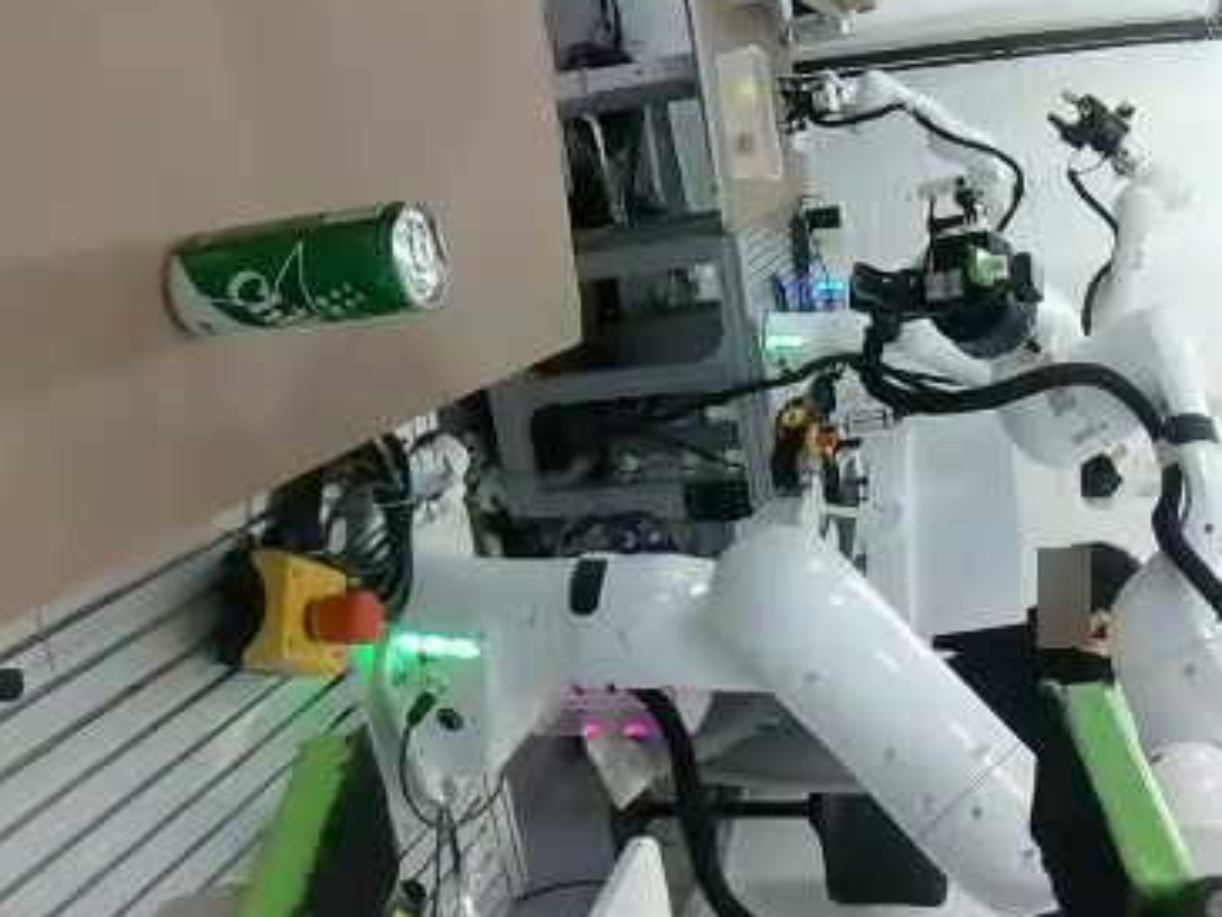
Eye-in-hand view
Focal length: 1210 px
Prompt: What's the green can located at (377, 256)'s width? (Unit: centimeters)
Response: That'd be about 4.9 cm.

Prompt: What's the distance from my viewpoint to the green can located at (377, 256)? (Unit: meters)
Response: The green can located at (377, 256) sits about 0.531 m away.

